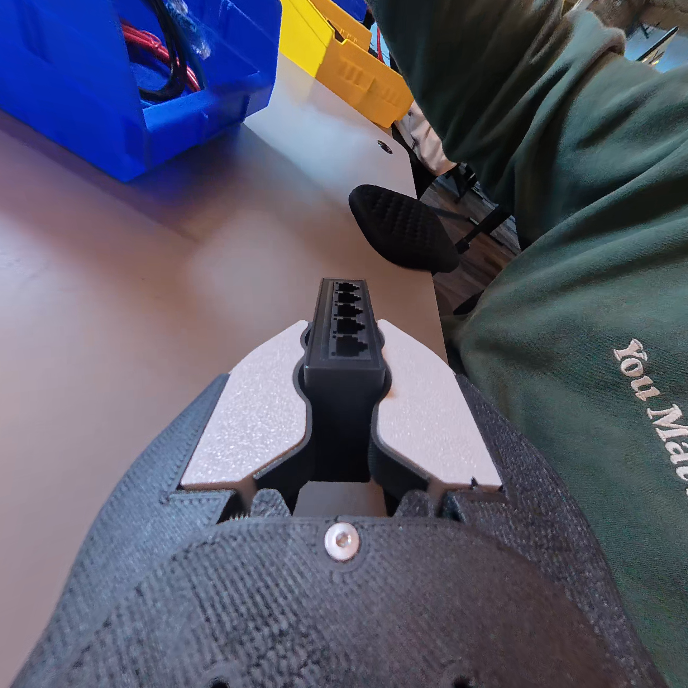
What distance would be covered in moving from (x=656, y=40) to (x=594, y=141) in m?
7.200

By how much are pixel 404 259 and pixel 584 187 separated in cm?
18.0

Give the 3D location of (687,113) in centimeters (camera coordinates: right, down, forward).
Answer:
(26.8, -18.0, 22.6)

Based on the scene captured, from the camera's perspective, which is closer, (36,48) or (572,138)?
(36,48)

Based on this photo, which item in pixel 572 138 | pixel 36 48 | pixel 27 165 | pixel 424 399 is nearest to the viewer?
pixel 424 399

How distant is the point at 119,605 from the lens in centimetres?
4.3

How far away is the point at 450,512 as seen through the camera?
6.1 cm

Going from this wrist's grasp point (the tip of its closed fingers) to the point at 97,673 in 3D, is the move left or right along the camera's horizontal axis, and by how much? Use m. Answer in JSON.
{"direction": "left", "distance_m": 0.031}

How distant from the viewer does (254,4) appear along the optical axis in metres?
0.257

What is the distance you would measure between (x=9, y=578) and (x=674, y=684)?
0.303 m

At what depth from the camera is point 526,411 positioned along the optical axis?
0.242m

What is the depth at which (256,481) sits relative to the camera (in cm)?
6.4

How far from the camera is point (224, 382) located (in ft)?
0.295

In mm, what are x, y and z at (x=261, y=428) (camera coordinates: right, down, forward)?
(-21, 22, 75)

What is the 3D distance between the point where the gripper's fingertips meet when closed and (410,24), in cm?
31.9

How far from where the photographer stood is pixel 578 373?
0.744ft

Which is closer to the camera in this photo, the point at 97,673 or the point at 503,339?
the point at 97,673

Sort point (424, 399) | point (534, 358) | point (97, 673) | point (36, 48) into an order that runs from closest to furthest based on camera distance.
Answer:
point (97, 673) → point (424, 399) → point (36, 48) → point (534, 358)

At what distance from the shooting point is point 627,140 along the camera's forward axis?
0.250m

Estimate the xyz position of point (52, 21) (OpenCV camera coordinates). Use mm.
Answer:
(-137, -152, 136)

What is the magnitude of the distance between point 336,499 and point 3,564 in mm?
135

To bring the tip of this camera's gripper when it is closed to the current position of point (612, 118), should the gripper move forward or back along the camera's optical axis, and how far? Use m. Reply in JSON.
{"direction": "forward", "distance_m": 0.108}

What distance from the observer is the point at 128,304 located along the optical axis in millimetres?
164

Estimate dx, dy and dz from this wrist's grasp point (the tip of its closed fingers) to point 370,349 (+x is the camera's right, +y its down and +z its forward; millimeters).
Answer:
(9, 11, -50)

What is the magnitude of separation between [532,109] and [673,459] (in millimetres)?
325

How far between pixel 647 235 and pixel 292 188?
314 millimetres

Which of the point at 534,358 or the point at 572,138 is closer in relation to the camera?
the point at 534,358
